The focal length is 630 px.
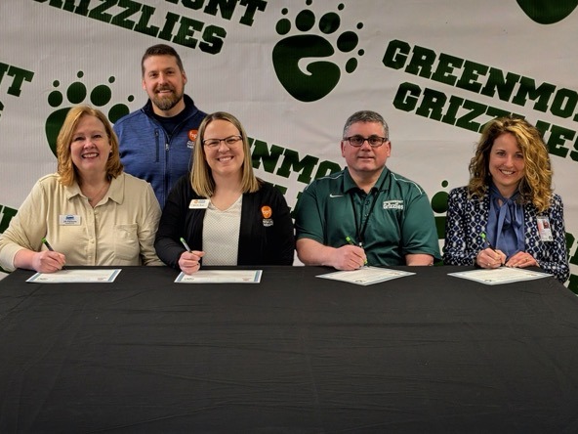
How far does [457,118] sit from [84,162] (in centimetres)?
206

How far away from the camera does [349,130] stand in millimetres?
2520

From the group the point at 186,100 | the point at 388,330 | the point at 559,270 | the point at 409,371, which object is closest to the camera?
the point at 409,371

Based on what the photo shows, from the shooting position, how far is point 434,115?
11.3 ft

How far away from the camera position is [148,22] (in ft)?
11.2

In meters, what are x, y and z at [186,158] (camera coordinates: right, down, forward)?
(-0.46, -0.26, 2.85)

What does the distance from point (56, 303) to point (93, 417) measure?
75 centimetres

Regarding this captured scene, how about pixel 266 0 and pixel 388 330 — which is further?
pixel 266 0

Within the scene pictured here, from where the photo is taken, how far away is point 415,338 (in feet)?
4.48

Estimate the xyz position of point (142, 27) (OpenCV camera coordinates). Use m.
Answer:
(-0.79, -1.02, 3.40)

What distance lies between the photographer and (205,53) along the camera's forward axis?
11.2ft

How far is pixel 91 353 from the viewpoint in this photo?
1.28 meters

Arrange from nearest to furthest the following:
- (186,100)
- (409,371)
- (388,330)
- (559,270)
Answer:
(409,371), (388,330), (559,270), (186,100)

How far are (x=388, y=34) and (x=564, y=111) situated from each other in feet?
3.42

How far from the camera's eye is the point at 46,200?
7.48 ft

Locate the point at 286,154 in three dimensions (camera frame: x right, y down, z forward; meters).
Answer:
(-0.01, -0.34, 3.47)

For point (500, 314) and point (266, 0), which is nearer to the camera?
point (500, 314)

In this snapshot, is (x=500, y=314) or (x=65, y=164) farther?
(x=65, y=164)

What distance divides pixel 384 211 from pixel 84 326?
1348mm

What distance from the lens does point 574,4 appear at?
10.9 ft

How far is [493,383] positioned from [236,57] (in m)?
2.64

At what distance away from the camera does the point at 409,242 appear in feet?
8.04

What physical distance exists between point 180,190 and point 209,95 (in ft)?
3.97
